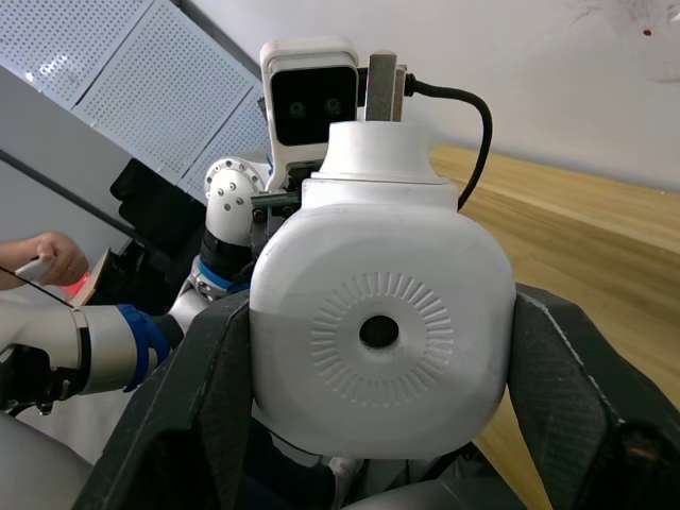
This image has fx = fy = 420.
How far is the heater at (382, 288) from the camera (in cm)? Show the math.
Physical size ≈ 7.6 cm
Opposite edges: (382, 122), (382, 457)
Size in pixels = 457 - 122 = 335 px
Distance = focal length · physical size / size in pixels = 420 · 7.6 / 335 = 9.5 cm
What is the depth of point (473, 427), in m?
0.092
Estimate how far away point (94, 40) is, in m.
1.237
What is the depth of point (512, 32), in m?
0.356
